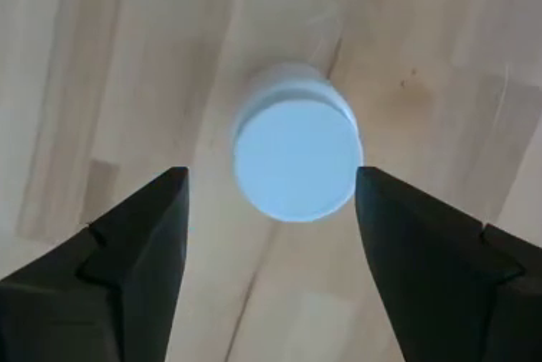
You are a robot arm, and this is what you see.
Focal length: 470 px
How far away from the viewer does the round cap at (296, 141) sit? Reply in plain English.
About 12.4 cm.
Before I do anything, I need to know how wide the round cap at (296, 141) is. Reply in plain English.
Approximately 3.4 cm.
